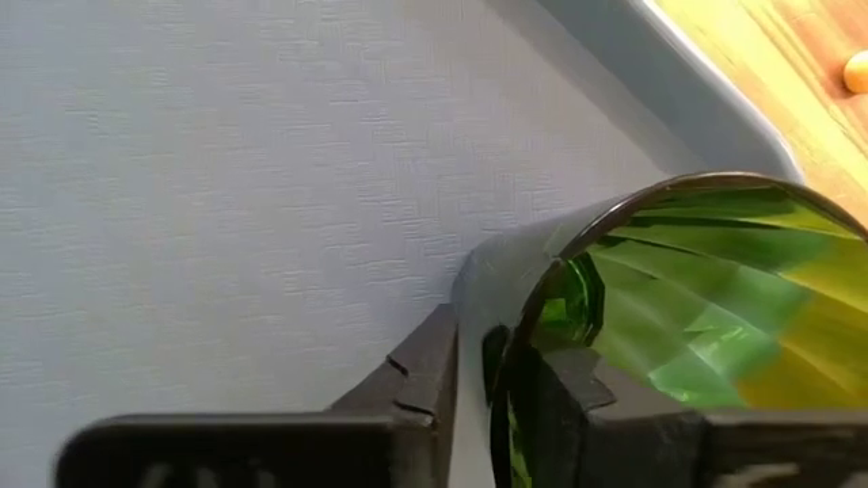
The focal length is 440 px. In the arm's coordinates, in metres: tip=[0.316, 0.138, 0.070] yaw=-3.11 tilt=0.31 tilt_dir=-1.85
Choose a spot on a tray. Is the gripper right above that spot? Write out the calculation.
Tray: at (273, 153)
Spot straight below the gripper: (448, 275)
Offset right in the image ≈ -0.071 m
Offset up in the image ≈ 0.051 m
Image right, in the arm's axes = (cos(yaw), sin(yaw)) = (cos(-3.11), sin(-3.11)) = (-1.000, -0.032)
Image up, in the arm's axes = (-sin(yaw), cos(yaw)) = (0.032, -1.000)
Move = offset right × image right + offset up × image up = -0.071 × (-1.000, -0.032) + 0.051 × (0.032, -1.000) = (0.073, -0.049) m
Target = tip + move = (0.316, 0.138) + (0.073, -0.049) = (0.389, 0.089) m
Length of the move = √(0.073² + (-0.049)²) = 0.088 m
Lined up (within 0.02 m)? 0.088 ≥ 0.02, so no
